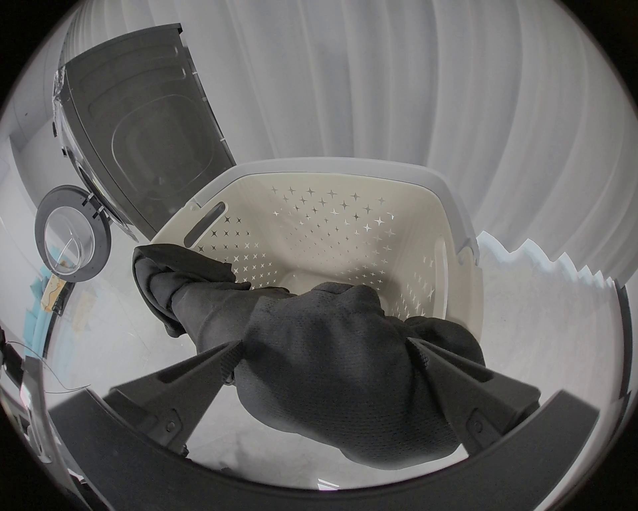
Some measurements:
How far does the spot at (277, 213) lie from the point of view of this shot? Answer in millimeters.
378

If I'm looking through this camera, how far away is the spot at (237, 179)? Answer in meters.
0.314

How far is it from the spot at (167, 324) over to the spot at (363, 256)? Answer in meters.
0.384

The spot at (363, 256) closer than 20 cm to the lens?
No

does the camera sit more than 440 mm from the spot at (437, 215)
No

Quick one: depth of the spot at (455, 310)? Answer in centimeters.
10.5

